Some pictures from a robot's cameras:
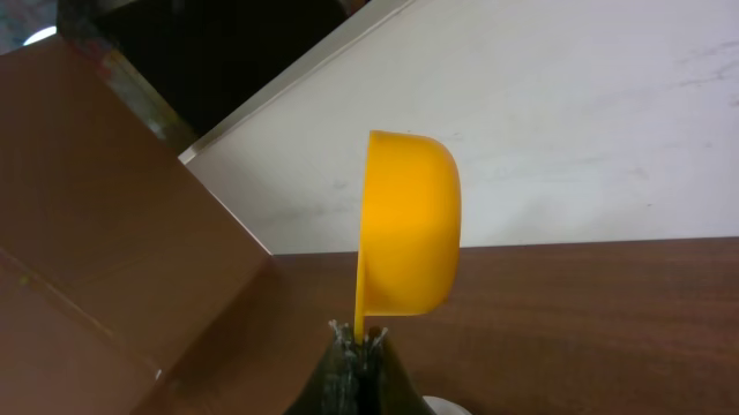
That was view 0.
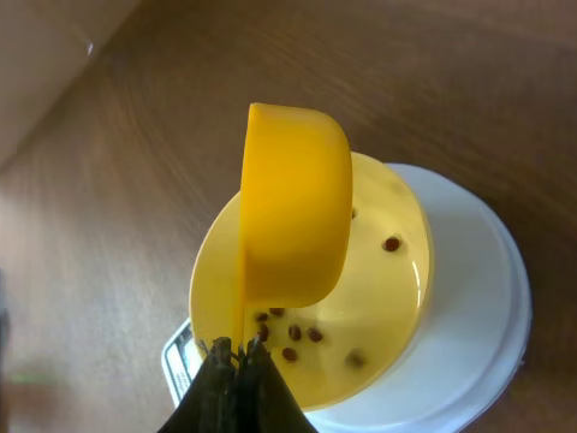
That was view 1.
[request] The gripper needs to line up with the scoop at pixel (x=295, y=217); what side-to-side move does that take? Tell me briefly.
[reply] About 1.3 centimetres to the right, I think.
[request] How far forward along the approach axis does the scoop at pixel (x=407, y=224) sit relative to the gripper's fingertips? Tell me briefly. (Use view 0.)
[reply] Approx. 1.2 centimetres.
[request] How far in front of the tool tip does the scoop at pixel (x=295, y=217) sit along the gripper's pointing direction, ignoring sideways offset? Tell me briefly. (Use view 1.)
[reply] About 1.8 centimetres.
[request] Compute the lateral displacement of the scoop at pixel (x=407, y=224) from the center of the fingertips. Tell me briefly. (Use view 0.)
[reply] It comes to 1.0 centimetres to the right.
